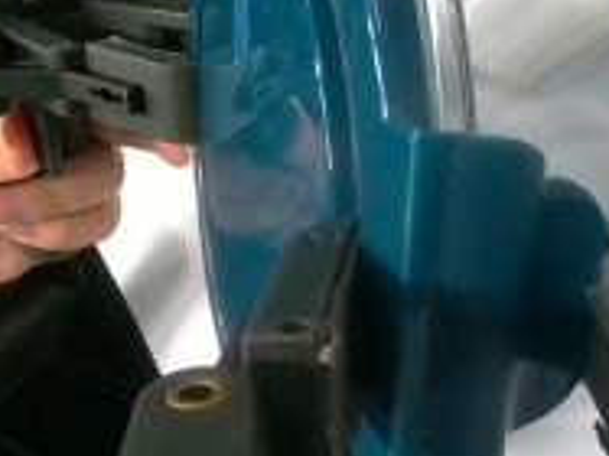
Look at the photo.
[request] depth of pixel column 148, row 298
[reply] 42.5 centimetres
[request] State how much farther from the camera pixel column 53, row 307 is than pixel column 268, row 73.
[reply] 22.8 centimetres
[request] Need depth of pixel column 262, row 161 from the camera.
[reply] 16.4 centimetres
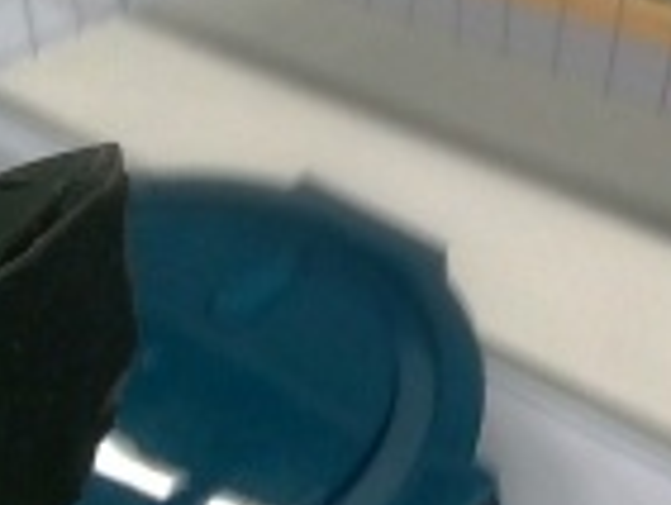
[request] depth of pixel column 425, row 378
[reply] 22.7 centimetres
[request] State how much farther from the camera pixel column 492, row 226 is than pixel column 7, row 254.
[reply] 28.3 centimetres
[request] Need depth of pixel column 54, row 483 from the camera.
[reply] 8.4 centimetres
